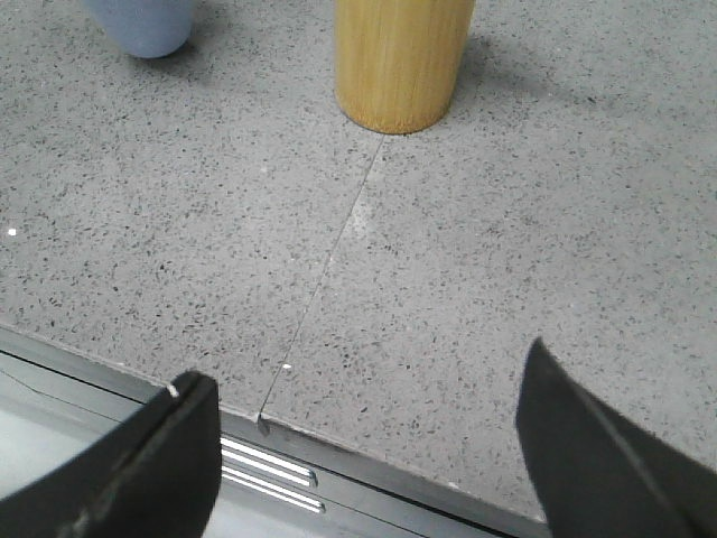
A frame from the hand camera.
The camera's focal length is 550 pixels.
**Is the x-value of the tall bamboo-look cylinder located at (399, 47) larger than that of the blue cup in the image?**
yes

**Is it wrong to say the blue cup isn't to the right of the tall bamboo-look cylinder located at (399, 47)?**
no

